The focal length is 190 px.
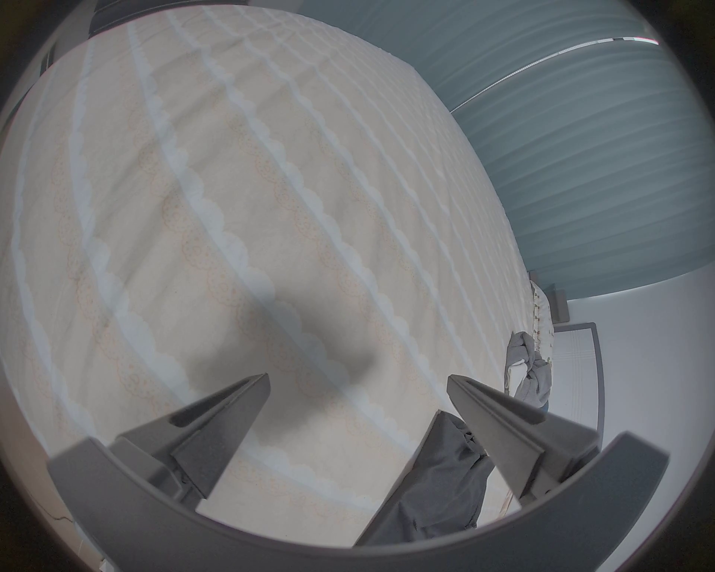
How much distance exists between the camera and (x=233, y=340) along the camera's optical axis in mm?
102

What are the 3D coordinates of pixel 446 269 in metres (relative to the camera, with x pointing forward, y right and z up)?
(0.265, 0.131, 0.026)

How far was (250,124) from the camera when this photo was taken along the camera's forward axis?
0.409 feet

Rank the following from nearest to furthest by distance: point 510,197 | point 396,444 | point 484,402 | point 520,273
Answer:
point 484,402 → point 396,444 → point 520,273 → point 510,197

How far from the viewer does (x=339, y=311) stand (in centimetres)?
15.0

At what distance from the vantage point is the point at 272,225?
129 mm

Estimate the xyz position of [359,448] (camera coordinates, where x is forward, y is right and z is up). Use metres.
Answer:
(0.136, 0.003, -0.138)

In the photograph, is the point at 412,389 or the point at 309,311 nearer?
the point at 309,311

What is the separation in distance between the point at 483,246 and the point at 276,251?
1.526ft

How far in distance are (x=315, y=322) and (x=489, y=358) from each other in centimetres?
37.6

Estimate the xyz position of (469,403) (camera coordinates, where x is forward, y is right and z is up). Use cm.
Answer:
(7.0, 5.0, -5.1)

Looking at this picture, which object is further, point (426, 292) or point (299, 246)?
point (426, 292)

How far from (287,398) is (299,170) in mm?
179

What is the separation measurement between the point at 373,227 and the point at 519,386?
0.529 m

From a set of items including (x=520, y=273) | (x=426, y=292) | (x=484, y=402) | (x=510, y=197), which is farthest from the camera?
(x=510, y=197)

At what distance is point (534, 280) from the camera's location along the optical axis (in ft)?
3.888

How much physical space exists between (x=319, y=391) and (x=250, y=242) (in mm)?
115

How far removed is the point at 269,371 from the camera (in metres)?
0.111

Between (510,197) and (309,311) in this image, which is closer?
(309,311)

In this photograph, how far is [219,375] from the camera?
0.305 ft

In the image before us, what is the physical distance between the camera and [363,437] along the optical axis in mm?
140

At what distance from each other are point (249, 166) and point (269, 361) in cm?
14.3

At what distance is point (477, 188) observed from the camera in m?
0.527
